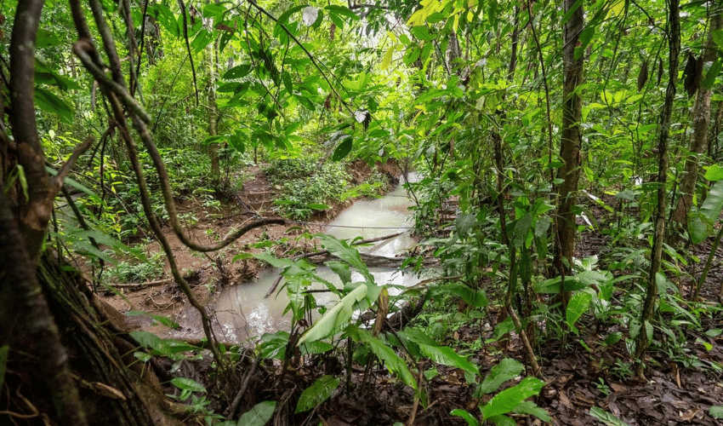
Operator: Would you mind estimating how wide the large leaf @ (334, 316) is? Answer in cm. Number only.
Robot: 11.3
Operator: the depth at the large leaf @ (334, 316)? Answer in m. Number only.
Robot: 1.959
